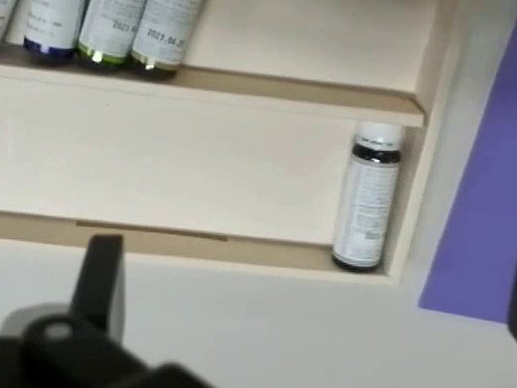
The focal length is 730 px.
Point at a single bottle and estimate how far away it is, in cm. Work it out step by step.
Location: (368, 204)
Opposite edges: (354, 270), (380, 124)
Span in the image = √((380 − 354)² + (270 − 124)²) = 148 px
Real span ≈ 7.7 cm
Distance from the camera = focal length × real span / span in the image = 730 × 7.7 / 148 = 38.0 cm
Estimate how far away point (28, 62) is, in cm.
33.6
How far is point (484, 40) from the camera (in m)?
0.354
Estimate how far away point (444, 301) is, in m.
0.409
